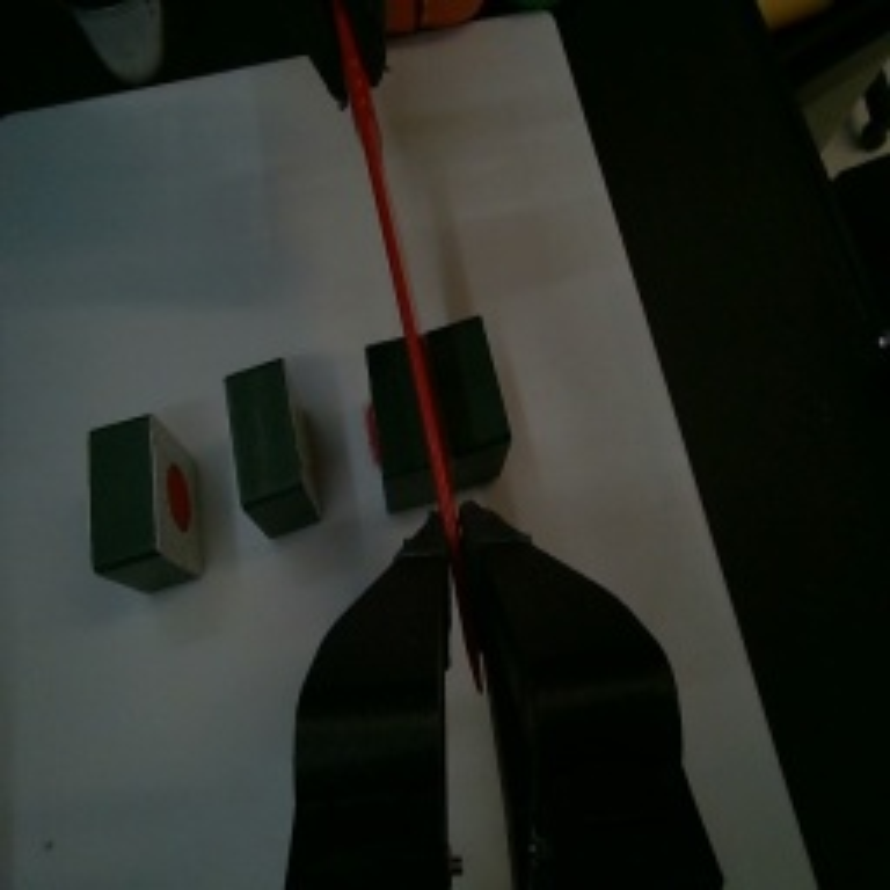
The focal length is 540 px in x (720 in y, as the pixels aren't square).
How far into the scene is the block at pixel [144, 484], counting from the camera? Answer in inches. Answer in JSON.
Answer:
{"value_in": 6.5}
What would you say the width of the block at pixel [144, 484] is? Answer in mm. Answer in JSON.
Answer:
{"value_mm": 34}
